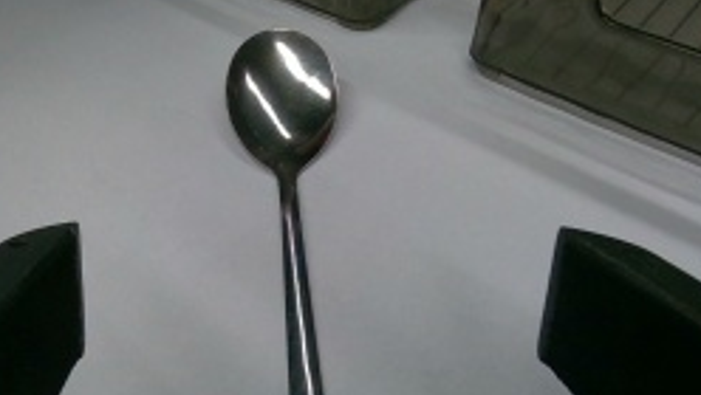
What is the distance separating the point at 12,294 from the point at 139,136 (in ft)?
0.446

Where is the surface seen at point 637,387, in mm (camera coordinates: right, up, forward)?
(36, -24, 84)

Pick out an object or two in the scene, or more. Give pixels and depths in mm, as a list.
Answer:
- metal spoon (289,156): 188 mm

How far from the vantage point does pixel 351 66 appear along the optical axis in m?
0.225

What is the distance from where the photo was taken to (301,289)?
0.159 metres

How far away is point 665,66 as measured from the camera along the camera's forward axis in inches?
7.21

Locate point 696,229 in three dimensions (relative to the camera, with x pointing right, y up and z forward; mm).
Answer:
(91, -9, 180)

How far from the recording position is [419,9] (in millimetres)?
251

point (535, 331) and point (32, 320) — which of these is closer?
point (32, 320)

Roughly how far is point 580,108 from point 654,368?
0.454ft

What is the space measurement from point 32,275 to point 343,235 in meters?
0.105

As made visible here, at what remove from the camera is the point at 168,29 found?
0.240 meters

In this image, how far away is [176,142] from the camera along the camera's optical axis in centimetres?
19.5

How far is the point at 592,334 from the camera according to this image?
0.092 m

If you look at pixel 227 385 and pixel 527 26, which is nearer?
pixel 227 385

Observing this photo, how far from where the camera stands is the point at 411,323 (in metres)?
0.153

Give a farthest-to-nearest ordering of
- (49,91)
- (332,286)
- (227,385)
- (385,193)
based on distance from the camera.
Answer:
(49,91)
(385,193)
(332,286)
(227,385)
